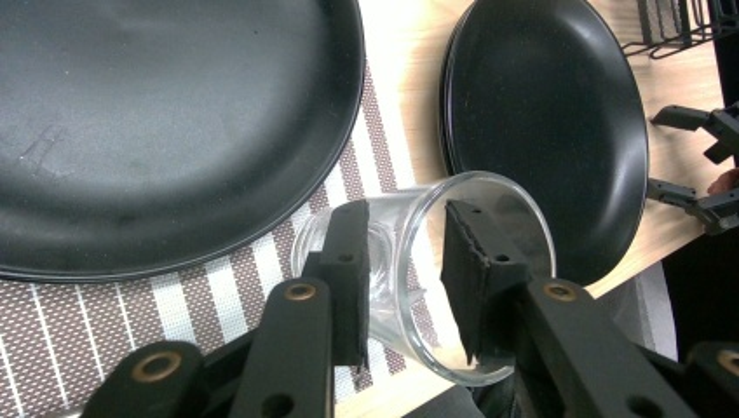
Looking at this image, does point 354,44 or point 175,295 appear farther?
point 354,44

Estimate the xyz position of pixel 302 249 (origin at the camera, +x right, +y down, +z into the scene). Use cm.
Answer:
(-3.4, 2.1, 19.2)

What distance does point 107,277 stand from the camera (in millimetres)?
134

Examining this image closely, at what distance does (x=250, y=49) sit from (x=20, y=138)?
0.323 ft

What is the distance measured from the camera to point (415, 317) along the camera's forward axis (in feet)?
0.754

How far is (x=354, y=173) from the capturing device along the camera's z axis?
0.708 ft

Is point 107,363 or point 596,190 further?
point 596,190

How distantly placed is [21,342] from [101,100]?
3.87 inches

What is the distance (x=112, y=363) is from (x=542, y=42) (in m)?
0.326

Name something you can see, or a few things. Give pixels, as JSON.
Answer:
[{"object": "clear glass", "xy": [427, 269]}]

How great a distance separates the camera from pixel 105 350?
154 millimetres

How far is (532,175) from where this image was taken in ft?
0.888

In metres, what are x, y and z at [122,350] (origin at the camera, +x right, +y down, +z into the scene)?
(-0.104, 0.060, 0.157)

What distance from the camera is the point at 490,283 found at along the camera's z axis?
7.7 cm

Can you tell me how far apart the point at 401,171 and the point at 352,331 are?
0.527 ft

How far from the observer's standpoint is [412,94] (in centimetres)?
23.9

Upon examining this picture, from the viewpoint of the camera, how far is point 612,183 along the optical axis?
0.995 feet

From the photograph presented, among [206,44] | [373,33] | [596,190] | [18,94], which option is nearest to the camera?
[18,94]
